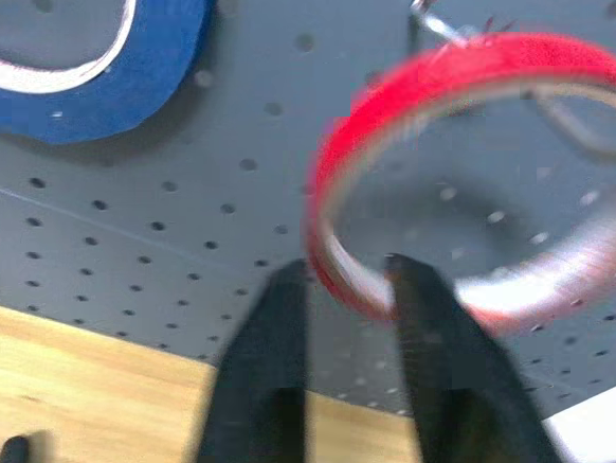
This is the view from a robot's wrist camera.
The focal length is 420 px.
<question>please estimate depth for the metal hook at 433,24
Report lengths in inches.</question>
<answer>4.5</answer>
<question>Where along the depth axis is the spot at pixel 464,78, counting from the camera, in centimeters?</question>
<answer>7.5</answer>
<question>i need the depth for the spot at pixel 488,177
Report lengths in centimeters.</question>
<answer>14.4</answer>
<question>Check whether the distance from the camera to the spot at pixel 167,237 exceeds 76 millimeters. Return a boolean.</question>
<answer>True</answer>
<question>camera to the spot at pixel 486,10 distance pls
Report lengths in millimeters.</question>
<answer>109</answer>
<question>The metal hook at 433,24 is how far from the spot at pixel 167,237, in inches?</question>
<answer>5.3</answer>
